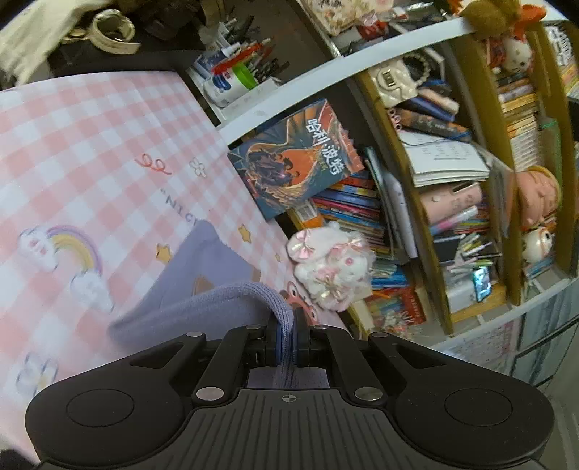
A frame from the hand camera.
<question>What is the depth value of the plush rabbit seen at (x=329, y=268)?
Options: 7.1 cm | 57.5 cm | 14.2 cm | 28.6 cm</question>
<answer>57.5 cm</answer>
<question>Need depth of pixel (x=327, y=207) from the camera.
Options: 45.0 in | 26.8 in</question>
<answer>26.8 in</answer>
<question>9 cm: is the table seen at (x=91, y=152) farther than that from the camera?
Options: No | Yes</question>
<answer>Yes</answer>
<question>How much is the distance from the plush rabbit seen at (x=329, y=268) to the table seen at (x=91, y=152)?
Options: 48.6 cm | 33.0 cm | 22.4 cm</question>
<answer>48.6 cm</answer>
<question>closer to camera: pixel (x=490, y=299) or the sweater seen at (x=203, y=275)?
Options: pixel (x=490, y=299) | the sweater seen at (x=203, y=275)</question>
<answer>the sweater seen at (x=203, y=275)</answer>
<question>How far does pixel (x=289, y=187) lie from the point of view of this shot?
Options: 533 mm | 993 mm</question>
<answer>533 mm</answer>
